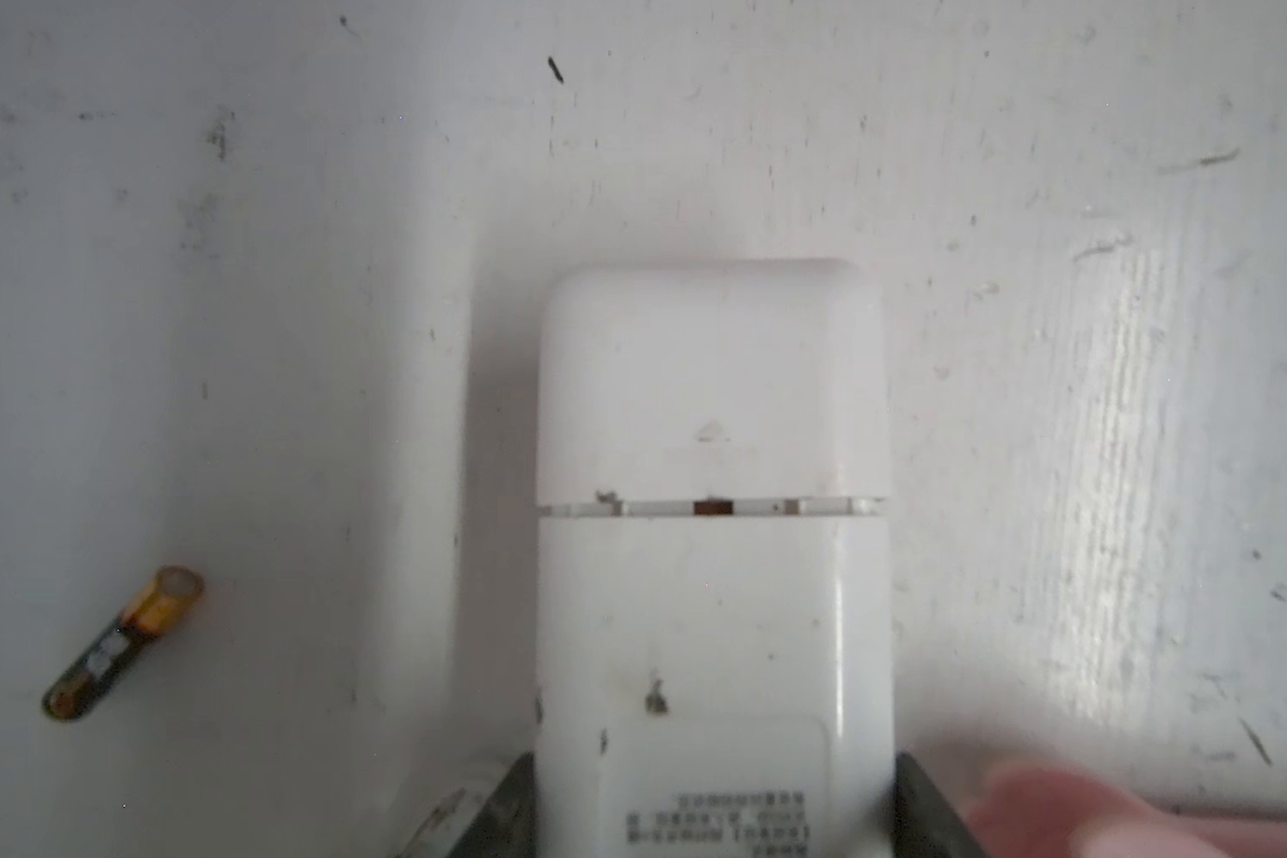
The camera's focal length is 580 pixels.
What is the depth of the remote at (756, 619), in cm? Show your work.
Real size ≈ 5.3 cm
Edge pixels: (537, 619), (892, 619)
Apparent size = 892 - 537 = 355 px
Depth = focal length · real size / apparent size = 580 · 5.3 / 355 = 8.7 cm
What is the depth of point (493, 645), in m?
0.141
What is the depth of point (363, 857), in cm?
14.4
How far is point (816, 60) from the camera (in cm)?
13.0
